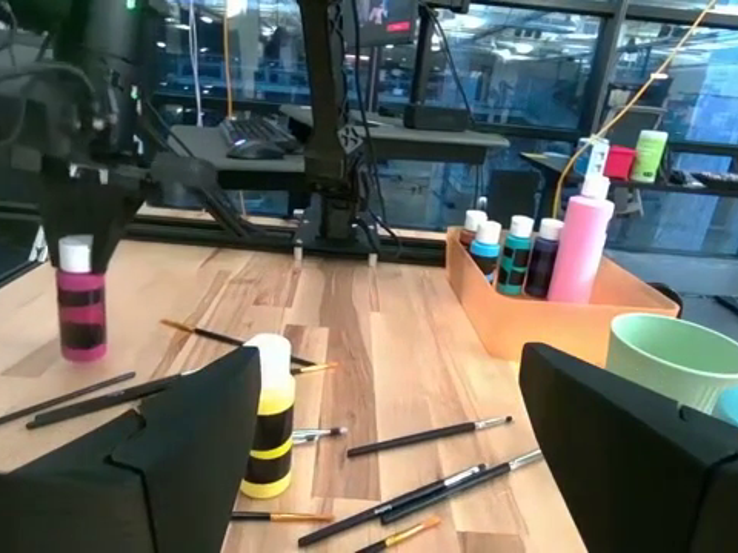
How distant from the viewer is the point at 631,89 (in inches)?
137.50

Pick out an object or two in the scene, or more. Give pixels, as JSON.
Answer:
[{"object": "yellow bottle", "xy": [268, 423]}]

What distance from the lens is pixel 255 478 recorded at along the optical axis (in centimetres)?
29.6

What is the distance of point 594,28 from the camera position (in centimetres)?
337.7

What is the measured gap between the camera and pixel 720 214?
11.737ft

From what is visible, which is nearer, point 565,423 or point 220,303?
point 565,423

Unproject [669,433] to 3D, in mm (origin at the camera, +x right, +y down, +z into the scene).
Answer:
(40, 21, 67)

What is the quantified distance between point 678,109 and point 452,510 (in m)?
4.043

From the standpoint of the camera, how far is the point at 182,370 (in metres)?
0.420

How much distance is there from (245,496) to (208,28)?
3415 mm

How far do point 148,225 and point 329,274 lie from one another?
0.973ft

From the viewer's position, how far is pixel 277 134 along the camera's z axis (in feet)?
4.113

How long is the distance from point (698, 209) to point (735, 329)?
1153 mm

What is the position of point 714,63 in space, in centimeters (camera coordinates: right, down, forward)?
(233.7, -144.6, 343.1)

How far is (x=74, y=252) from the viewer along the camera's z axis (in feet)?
1.200

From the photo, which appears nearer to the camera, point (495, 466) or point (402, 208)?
point (495, 466)

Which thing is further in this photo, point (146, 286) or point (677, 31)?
point (677, 31)

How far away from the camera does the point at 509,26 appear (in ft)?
11.013
